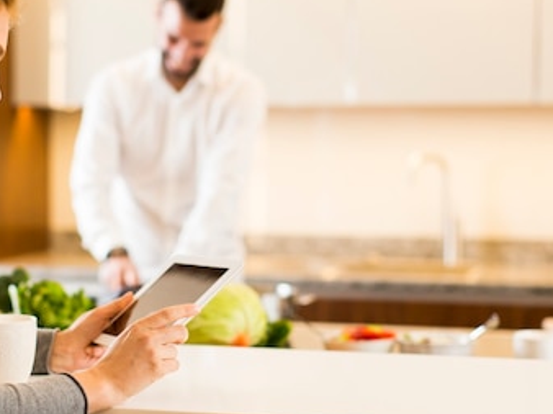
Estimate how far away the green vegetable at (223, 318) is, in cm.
210.5
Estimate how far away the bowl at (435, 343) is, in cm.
210.5
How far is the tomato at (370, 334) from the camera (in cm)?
218.9
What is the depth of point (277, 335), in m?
2.201
